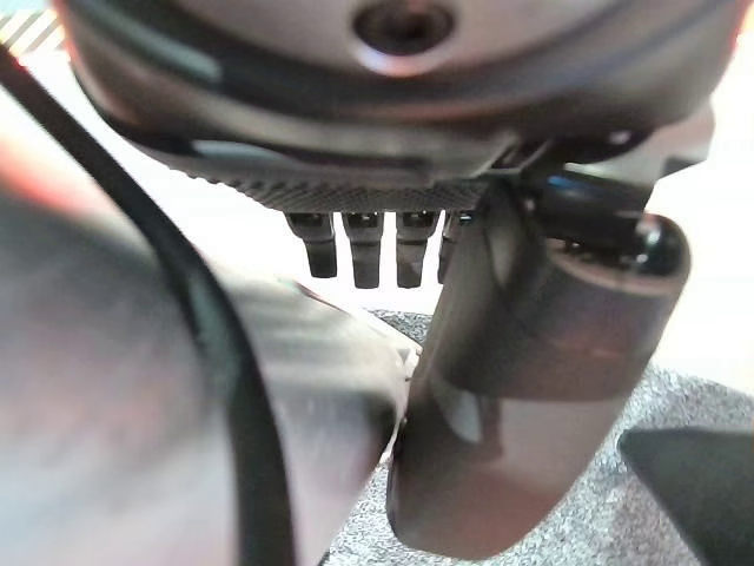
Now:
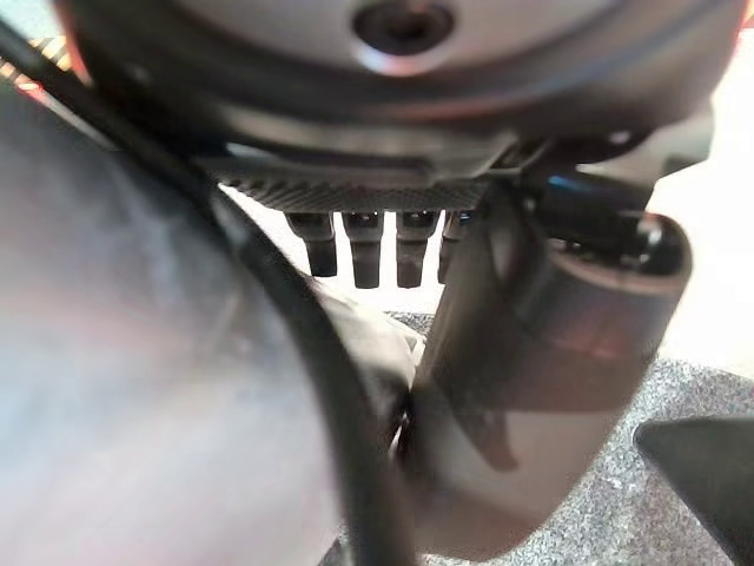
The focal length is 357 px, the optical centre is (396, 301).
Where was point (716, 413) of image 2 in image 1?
[701, 422]
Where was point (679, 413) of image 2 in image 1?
[664, 420]
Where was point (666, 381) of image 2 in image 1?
[652, 389]
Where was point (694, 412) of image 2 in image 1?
[679, 420]
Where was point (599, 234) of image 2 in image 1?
on the gripper
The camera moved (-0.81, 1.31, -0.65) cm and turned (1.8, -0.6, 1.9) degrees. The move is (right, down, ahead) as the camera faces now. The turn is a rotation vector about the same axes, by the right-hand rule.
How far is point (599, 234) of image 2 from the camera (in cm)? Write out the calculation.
In image 1: it moves with the camera, so can't triangulate
Depth ~ 6.0 cm
